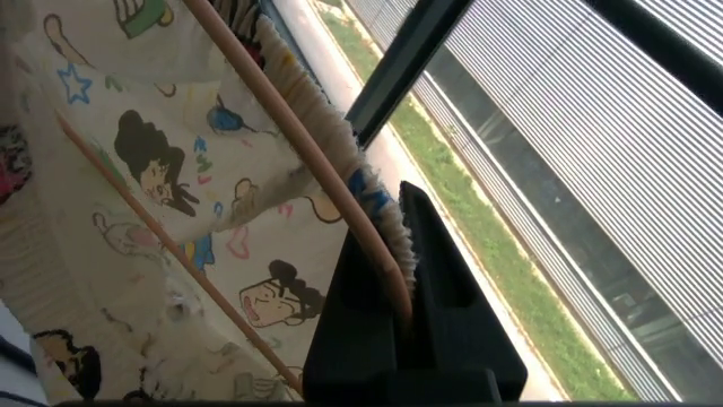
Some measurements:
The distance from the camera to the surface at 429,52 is 44 in.
